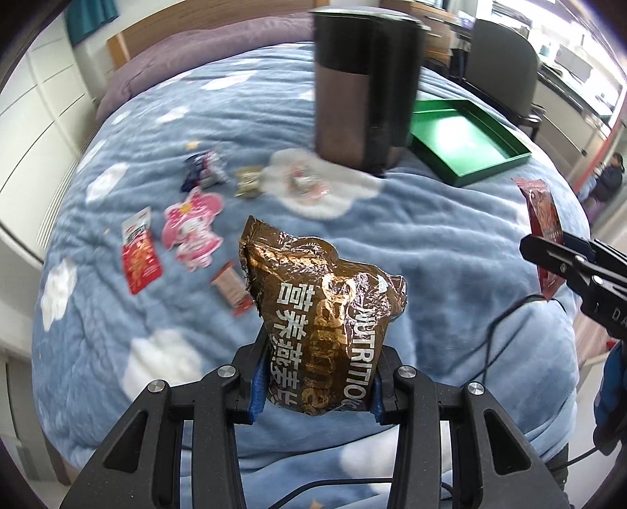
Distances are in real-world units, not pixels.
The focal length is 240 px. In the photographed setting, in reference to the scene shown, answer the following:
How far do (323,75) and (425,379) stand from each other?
1.002ft

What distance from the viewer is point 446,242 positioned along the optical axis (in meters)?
0.255

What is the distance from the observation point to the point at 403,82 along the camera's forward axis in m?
0.157

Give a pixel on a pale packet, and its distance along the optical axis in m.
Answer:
[304,184], 0.300 m

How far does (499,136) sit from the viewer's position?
1.235ft

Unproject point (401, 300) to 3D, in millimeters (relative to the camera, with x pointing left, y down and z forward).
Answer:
(-36, 15, 95)

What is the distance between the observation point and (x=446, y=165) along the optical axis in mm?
292

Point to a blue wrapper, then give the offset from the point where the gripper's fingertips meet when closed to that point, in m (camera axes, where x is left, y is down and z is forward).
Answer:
[206, 170], offset (0.153, -0.168, 0.170)

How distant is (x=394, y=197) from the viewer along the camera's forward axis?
29.3 cm

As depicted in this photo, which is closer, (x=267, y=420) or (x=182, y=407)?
(x=182, y=407)

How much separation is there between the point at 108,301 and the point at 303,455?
0.323 meters

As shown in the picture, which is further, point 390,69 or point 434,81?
point 434,81

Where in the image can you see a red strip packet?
(139, 255)

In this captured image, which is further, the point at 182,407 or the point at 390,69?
the point at 390,69

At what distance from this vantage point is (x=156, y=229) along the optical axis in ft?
0.963

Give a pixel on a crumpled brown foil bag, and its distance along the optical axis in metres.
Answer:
(321,313), 0.081 metres

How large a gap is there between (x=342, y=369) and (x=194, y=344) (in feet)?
0.709

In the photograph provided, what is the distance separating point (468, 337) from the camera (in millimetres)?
221

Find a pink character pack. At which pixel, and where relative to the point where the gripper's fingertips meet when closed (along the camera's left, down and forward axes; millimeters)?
(194, 231), offset (153, -77, 150)

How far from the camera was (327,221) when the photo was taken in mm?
285

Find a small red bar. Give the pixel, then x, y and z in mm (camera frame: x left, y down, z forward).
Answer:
(231, 288), at (89, 26, 248)

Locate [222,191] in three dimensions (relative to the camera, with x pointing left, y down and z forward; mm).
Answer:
(129, -103, 311)

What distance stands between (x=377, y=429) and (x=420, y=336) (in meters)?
0.106
